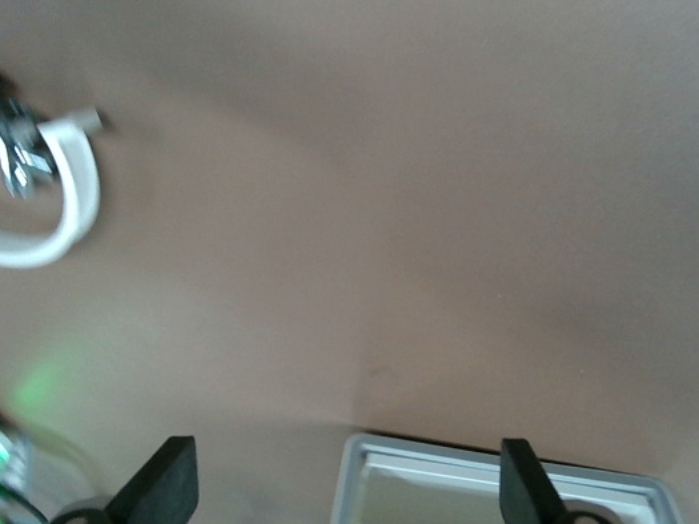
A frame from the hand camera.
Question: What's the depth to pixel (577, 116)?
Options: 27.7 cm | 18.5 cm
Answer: 27.7 cm

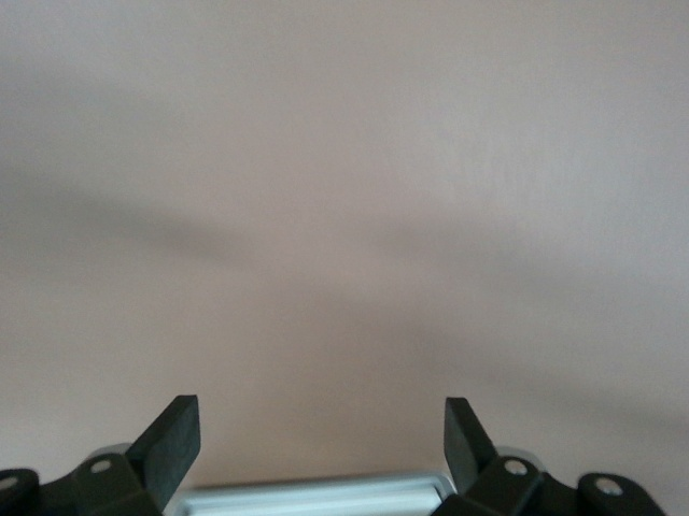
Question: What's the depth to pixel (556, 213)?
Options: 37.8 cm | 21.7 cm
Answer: 37.8 cm

